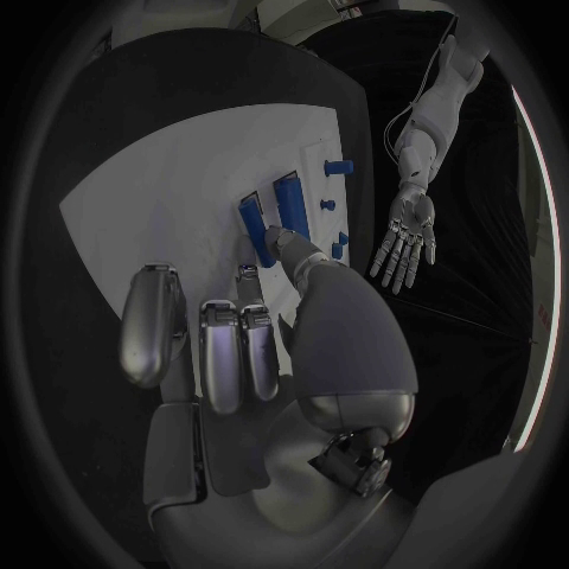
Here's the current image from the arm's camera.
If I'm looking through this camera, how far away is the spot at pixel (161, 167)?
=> 8.5 cm or so.
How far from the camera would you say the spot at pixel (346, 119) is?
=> The spot at pixel (346, 119) sits about 28.9 cm away.
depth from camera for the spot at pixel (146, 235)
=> It's about 8.7 cm away.
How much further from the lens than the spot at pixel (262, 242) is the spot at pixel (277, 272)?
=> 5.3 cm, approximately.
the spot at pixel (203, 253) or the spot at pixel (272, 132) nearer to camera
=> Going with the spot at pixel (203, 253).
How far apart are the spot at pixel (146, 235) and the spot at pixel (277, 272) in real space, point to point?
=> Just about 14.4 cm.
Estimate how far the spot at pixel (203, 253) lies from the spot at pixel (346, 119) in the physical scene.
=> The distance is about 41.3 cm.
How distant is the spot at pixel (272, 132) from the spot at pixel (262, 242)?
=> roughly 10.7 cm
